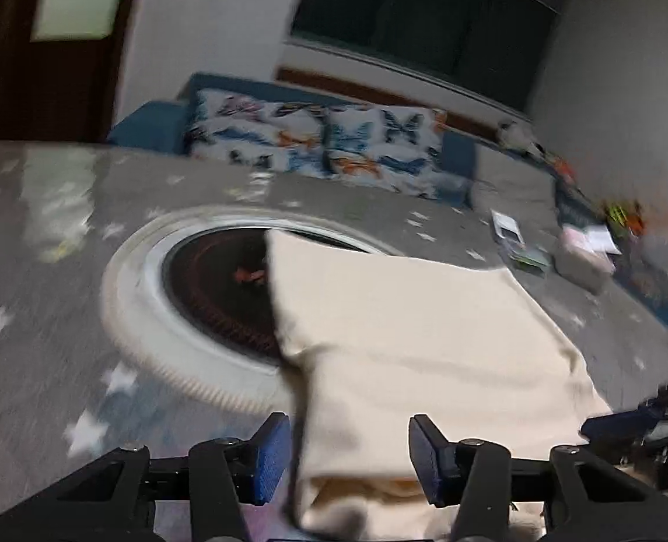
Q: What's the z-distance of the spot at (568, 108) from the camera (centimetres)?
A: 271 centimeters
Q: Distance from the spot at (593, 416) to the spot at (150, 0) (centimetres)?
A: 230 centimeters
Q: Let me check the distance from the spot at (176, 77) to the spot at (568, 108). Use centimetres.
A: 262 centimeters
